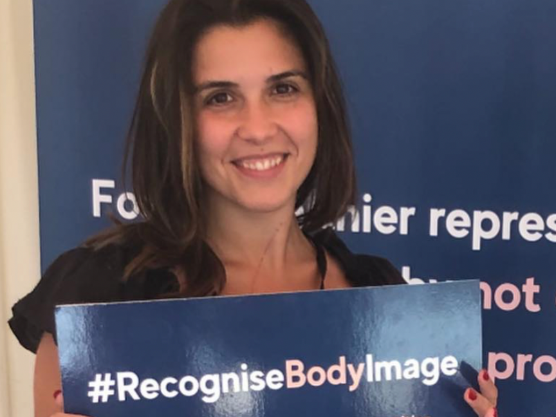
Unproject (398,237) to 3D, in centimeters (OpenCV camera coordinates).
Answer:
(23, 6, 139)

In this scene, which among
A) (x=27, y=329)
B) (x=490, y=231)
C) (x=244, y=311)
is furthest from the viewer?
(x=490, y=231)

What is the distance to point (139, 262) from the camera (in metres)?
1.10

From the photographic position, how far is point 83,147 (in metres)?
1.44

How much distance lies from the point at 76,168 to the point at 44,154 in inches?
2.6

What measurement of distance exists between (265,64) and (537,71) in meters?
0.54

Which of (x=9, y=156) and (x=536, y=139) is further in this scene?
(x=9, y=156)

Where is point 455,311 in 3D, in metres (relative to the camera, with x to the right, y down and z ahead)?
(0.24, 0.14, 0.98)

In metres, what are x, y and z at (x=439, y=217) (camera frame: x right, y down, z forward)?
(0.30, 0.02, 1.37)

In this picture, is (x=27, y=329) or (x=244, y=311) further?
(x=27, y=329)

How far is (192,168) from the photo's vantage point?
107 centimetres

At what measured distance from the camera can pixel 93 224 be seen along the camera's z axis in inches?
57.8

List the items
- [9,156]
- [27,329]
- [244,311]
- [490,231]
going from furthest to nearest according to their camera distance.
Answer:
[9,156]
[490,231]
[27,329]
[244,311]

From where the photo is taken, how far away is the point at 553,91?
1296 mm

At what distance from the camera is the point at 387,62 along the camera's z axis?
1.34 meters

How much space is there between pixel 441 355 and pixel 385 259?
358 mm

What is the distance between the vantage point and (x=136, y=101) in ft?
4.06

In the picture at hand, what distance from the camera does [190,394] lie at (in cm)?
97

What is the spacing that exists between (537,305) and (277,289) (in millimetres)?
532

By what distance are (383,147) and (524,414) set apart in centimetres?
59

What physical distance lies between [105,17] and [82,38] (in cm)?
6

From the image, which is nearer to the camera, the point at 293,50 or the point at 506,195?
the point at 293,50

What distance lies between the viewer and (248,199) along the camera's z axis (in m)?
1.07
